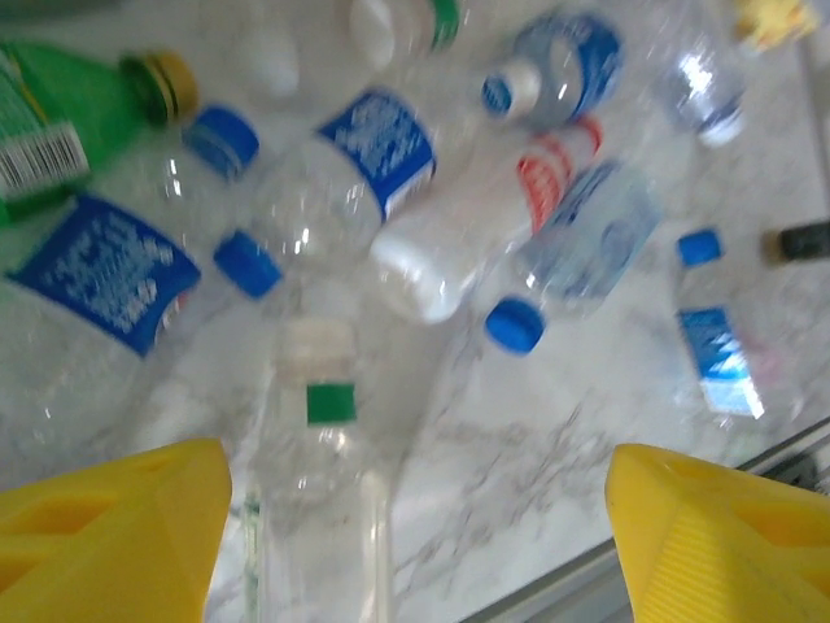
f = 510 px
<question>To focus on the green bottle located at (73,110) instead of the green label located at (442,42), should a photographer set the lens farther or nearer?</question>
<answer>nearer</answer>
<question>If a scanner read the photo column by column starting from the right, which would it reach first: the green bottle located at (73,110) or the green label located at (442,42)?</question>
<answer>the green label</answer>
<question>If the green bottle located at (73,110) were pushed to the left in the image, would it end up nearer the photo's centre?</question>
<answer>no</answer>
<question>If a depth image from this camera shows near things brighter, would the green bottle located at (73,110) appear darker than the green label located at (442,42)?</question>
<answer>no</answer>
